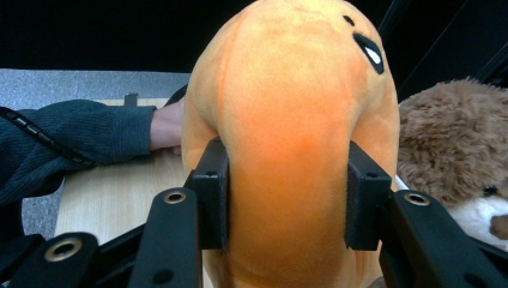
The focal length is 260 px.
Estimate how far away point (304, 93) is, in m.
0.079
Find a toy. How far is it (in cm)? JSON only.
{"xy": [288, 126], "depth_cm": 7.9}
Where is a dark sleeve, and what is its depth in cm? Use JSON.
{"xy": [66, 141], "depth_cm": 30.6}
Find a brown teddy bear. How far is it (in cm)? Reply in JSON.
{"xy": [449, 156], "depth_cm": 17.9}
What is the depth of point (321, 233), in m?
0.084
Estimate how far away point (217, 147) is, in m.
0.094
